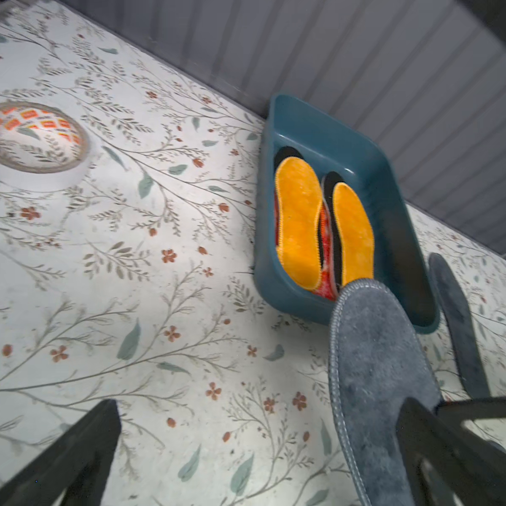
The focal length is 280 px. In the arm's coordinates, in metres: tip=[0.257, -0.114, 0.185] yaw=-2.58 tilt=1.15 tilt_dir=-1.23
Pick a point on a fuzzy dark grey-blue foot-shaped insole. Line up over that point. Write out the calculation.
Fuzzy dark grey-blue foot-shaped insole: at (379, 366)
Going straight down, the gripper lands at: (160, 448)
Error right in the picture: about 0.113 m
Error up in the picture: about 0.039 m
Picture right, in the arm's axes = (cos(yaw), sin(yaw)) = (cos(-2.58), sin(-2.58)) = (-0.846, -0.533)
Picture up, in the arm's axes = (-sin(yaw), cos(yaw)) = (0.533, -0.846)
Move = error right * picture right + error up * picture up = 0.113 * (-0.846, -0.533) + 0.039 * (0.533, -0.846) = (-0.075, -0.093) m
New position = tip + move = (0.257, -0.114) + (-0.075, -0.093) = (0.182, -0.207) m
Length of the move = sqrt((-0.075)^2 + (-0.093)^2) = 0.119 m
Lined up already (within 0.02 m)? 0.119 >= 0.02, so no
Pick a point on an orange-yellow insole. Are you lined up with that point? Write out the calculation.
Orange-yellow insole: at (297, 188)
Going straight down, the gripper lands at: (160, 448)
Error right in the picture: about 0.124 m
Error up in the picture: about 0.288 m
Picture right, in the arm's axes = (cos(yaw), sin(yaw)) = (cos(-2.58), sin(-2.58)) = (-0.846, -0.533)
Picture up, in the arm's axes = (-sin(yaw), cos(yaw)) = (0.533, -0.846)
Move = error right * picture right + error up * picture up = 0.124 * (-0.846, -0.533) + 0.288 * (0.533, -0.846) = (0.049, -0.310) m
New position = tip + move = (0.257, -0.114) + (0.049, -0.310) = (0.306, -0.424) m
Length of the move = sqrt(0.049^2 + (-0.310)^2) = 0.314 m
Lined up (within 0.02 m)? 0.314 >= 0.02, so no
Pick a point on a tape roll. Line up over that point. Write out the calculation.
Tape roll: at (33, 144)
Going straight down, the gripper lands at: (160, 448)
Error right in the picture: about -0.178 m
Error up in the picture: about 0.242 m
Picture right, in the arm's axes = (cos(yaw), sin(yaw)) = (cos(-2.58), sin(-2.58)) = (-0.846, -0.533)
Picture up, in the arm's axes = (-sin(yaw), cos(yaw)) = (0.533, -0.846)
Move = error right * picture right + error up * picture up = -0.178 * (-0.846, -0.533) + 0.242 * (0.533, -0.846) = (0.280, -0.110) m
New position = tip + move = (0.257, -0.114) + (0.280, -0.110) = (0.537, -0.224) m
Length of the move = sqrt(0.280^2 + (-0.110)^2) = 0.301 m
Lined up already (within 0.02 m)? 0.301 >= 0.02, so no
